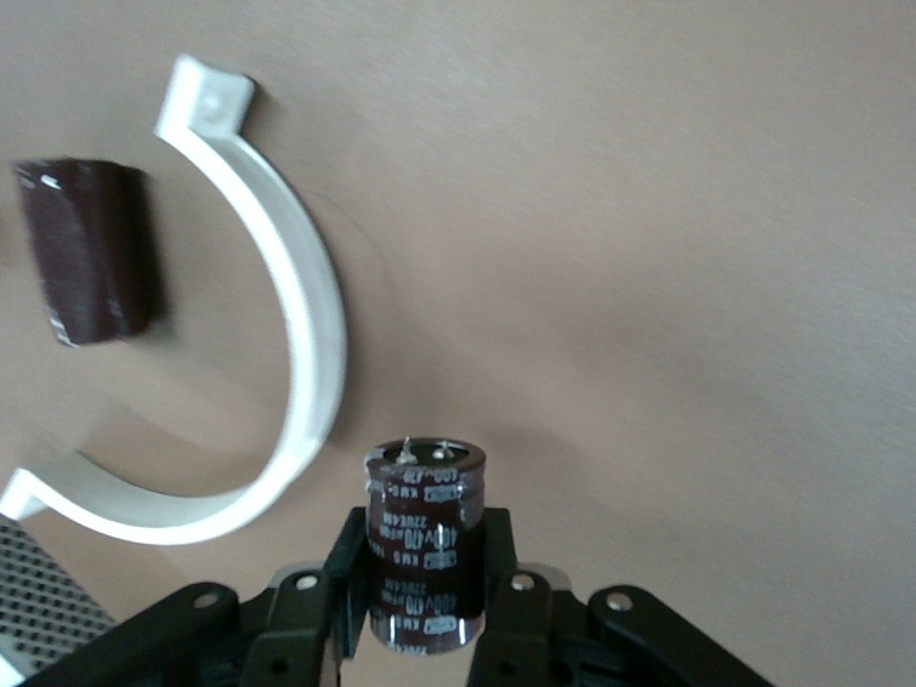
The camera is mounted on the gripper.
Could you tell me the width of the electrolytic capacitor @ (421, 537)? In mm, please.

I'd put it at 28 mm.

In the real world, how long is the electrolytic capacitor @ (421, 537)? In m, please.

I'd say 0.05 m.

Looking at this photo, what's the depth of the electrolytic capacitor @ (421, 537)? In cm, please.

About 13 cm.

